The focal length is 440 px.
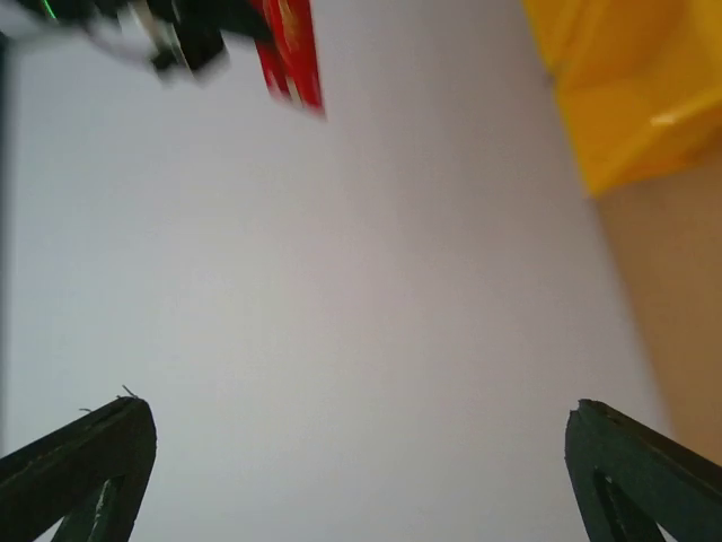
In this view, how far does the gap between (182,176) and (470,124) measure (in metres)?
0.452

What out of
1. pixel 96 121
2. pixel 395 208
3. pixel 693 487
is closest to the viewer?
pixel 693 487

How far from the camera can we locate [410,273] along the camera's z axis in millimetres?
645

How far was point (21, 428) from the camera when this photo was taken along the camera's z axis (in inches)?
25.97

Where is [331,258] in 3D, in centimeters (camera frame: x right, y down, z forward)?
(-4.0, -1.5, 66.9)

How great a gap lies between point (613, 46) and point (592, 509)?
0.396m

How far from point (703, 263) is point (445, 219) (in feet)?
1.040

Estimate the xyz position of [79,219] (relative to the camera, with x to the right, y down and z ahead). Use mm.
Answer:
(-445, -77, 701)

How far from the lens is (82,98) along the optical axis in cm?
75.0

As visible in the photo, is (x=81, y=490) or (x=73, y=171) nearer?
(x=81, y=490)

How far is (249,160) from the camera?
0.663 m

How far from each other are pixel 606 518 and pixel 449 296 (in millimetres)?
553

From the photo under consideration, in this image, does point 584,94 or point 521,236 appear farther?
point 521,236

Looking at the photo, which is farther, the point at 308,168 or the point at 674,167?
the point at 308,168

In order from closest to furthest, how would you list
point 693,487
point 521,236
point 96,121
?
point 693,487, point 521,236, point 96,121

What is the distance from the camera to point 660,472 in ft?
0.216

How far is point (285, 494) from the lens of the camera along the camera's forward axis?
58.9 cm

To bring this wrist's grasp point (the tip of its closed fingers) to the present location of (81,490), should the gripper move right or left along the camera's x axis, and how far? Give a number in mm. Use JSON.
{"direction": "left", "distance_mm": 47}

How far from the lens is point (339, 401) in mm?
613

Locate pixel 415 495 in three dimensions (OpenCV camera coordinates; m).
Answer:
(0.076, 0.298, 0.576)

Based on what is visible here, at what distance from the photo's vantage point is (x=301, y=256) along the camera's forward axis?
62.8 centimetres

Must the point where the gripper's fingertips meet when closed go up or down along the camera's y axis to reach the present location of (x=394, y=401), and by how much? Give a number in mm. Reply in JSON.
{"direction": "down", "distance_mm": 150}

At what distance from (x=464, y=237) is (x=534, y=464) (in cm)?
31.3

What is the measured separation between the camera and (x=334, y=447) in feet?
1.933

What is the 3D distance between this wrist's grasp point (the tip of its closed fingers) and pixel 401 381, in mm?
535

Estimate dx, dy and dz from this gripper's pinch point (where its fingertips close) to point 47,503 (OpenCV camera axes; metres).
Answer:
(-0.047, 0.001, -0.030)

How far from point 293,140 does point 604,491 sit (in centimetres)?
64.3
